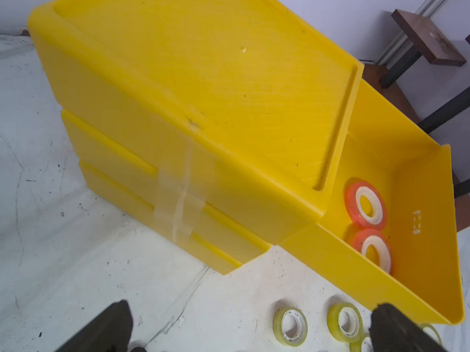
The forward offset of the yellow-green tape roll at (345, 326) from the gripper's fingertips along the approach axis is 16.9cm.
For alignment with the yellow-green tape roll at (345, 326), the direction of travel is right.
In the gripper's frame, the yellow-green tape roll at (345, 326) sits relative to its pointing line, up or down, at 25.9cm down.
